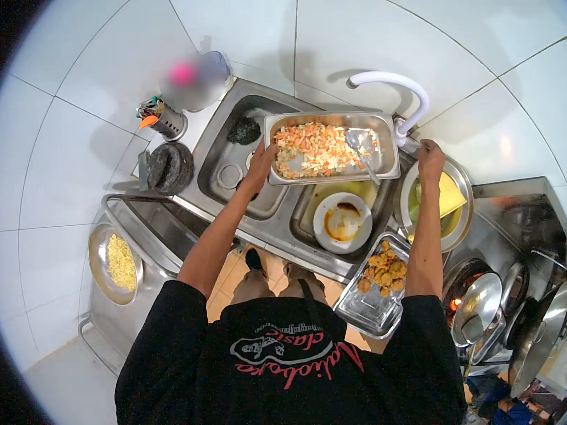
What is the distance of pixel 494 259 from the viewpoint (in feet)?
2.023

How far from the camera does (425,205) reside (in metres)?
0.376

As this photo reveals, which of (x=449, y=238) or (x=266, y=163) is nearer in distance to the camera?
(x=266, y=163)

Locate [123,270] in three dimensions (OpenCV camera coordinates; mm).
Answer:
(-625, 216, 650)

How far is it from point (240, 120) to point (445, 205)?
80.1 centimetres

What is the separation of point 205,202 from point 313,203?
402 mm

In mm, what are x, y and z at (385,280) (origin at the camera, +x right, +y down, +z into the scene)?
(338, 230, 649)

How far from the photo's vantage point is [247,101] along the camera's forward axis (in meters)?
0.810

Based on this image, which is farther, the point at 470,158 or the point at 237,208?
the point at 470,158

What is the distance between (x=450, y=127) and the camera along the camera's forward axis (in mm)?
431

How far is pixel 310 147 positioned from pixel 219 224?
11.62 inches

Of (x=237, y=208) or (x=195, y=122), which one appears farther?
(x=195, y=122)

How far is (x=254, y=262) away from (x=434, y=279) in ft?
3.997

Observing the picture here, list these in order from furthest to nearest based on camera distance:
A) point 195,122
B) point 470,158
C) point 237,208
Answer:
point 195,122 > point 470,158 > point 237,208

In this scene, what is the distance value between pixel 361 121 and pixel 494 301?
93.3cm

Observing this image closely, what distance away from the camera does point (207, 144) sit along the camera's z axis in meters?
0.721

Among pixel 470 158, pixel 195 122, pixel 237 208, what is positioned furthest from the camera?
pixel 195 122

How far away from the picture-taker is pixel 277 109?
83.3 centimetres

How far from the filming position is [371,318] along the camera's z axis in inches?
26.76

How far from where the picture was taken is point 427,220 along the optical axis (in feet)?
1.171

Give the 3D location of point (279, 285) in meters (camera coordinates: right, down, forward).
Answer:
(-0.034, 0.484, 1.402)

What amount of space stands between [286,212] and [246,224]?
0.458ft

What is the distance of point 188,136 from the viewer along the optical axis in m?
0.717
